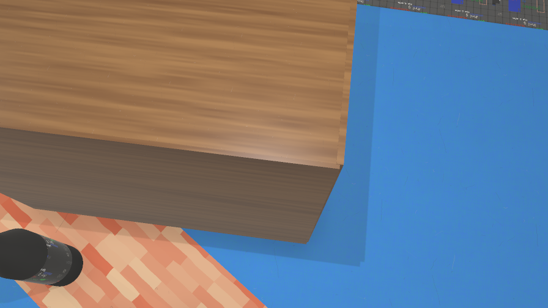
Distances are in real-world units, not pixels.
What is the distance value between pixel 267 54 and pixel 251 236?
14.99 inches

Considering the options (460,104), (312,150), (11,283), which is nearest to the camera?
(312,150)

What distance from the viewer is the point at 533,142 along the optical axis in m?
0.757

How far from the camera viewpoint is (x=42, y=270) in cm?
57.9

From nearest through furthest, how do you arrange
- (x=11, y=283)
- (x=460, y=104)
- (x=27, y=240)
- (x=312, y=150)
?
(x=312, y=150), (x=27, y=240), (x=11, y=283), (x=460, y=104)

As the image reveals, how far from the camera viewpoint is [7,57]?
0.382 meters

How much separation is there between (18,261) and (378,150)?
0.531 metres

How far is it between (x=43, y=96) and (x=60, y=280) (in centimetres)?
37.1

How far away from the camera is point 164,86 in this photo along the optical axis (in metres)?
0.374

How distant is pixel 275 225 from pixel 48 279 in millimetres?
310

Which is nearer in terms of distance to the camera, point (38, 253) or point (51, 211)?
point (38, 253)

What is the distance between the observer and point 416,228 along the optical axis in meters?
0.708

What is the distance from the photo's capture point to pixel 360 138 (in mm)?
758

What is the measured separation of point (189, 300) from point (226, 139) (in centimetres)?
39.5

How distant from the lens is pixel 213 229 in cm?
68.2

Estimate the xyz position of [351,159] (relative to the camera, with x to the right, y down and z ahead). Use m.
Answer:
(0.126, 0.009, 0.746)

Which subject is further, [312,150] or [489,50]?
[489,50]

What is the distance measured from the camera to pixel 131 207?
23.76 inches

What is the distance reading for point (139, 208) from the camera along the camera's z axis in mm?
604

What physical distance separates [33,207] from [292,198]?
46.3 cm

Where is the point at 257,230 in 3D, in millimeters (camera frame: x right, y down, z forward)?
(-23, 107, 644)

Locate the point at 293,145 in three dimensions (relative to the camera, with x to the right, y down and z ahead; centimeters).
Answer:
(1.5, -0.6, 35.7)

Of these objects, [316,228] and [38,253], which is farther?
[316,228]
